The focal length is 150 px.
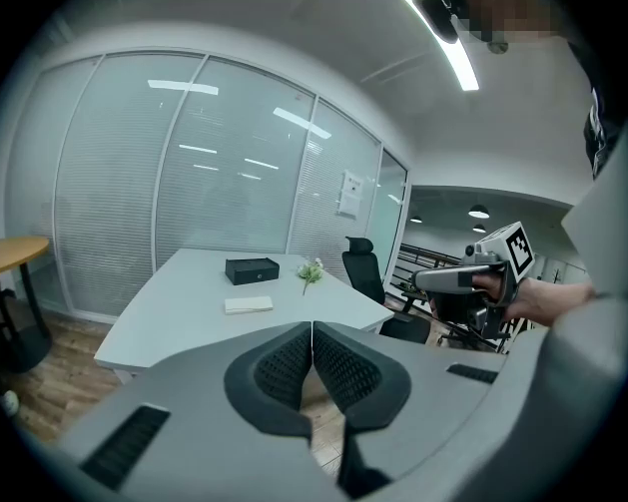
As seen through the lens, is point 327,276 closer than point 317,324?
No

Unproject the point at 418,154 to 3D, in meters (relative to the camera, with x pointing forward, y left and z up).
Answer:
(2.408, -2.145, 1.979)

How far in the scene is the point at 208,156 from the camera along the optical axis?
2.898 feet

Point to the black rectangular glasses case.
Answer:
(252, 270)

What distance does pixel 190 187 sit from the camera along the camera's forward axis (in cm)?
87.7

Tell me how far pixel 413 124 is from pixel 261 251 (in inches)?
149.46

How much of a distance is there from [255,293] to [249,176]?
0.97 m

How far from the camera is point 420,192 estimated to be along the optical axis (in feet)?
10.17

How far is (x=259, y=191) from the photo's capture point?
1.17m

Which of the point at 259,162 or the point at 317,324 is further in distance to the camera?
the point at 259,162

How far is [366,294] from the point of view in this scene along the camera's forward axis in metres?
1.26

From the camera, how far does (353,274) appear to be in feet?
4.11

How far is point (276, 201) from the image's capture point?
1.27m

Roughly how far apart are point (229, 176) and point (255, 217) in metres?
0.39

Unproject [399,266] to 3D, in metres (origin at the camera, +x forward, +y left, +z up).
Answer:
(3.582, -2.207, -0.415)

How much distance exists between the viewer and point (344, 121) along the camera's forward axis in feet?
4.73

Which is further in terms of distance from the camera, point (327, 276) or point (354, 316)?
point (327, 276)

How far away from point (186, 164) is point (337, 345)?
1.38 meters
